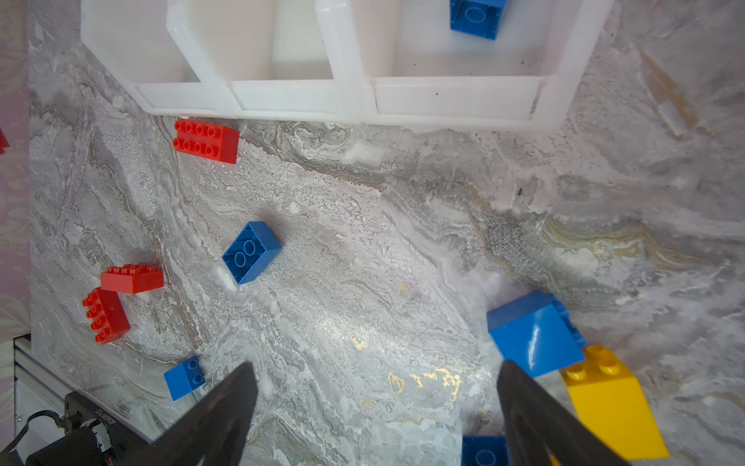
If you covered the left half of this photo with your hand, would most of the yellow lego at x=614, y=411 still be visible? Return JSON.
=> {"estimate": "yes"}
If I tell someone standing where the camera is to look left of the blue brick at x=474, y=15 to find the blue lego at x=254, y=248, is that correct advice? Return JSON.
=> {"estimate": "yes"}
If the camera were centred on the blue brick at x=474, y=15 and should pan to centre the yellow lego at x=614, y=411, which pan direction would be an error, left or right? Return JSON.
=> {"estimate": "left"}
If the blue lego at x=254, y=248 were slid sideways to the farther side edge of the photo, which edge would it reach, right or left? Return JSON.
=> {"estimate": "right"}
